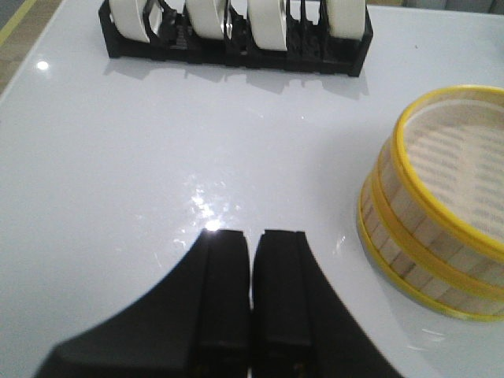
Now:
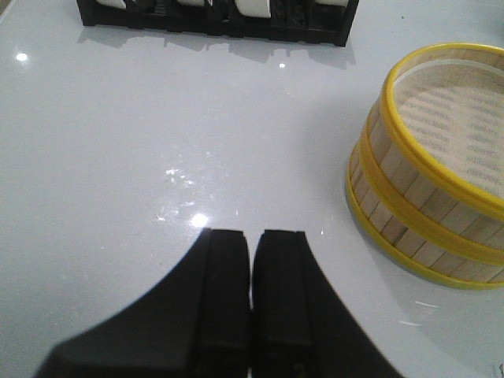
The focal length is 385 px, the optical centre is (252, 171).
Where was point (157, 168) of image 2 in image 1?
[179, 198]
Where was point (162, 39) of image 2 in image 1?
[183, 71]
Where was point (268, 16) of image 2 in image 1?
[285, 49]
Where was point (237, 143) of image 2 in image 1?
[253, 174]
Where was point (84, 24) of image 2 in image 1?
[110, 56]
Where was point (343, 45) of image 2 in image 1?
[357, 75]
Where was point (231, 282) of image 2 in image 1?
on the gripper
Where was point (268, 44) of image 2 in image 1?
[284, 75]
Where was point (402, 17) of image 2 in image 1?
[415, 47]
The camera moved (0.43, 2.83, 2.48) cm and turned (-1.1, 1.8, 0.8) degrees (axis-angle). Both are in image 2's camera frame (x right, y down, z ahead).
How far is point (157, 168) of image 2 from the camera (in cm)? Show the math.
Same point in image 1: (179, 198)
Lens distortion: small
Without the rotation = (179, 198) rotated by (1.1, -1.8, -0.8) degrees = (167, 192)
Disparity in y = 192 - 168 = 24 px
Pixels from centre = 192 - 171 = 21 px
Depth = (focal length * move down - pixels from centre * move ahead) / disparity = (385 * 2.83 - 21 * 2.48) / 24 = (1089.55 - 52.08) / 24 = 1037.47 / 24 = 43.2 cm
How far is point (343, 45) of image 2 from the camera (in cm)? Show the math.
Same point in image 1: (357, 75)
Lens distortion: small
Without the rotation = (357, 75) rotated by (1.1, -1.8, -0.8) degrees = (343, 67)
Disparity in y = 67 - 45 = 22 px
Pixels from centre = 67 - 171 = -104 px
Depth = (focal length * move down - pixels from centre * move ahead) / disparity = (385 * 2.83 - (-104) * 2.48) / 22 = (1089.55 - (-257.92)) / 22 = 1347.47 / 22 = 61.2 cm
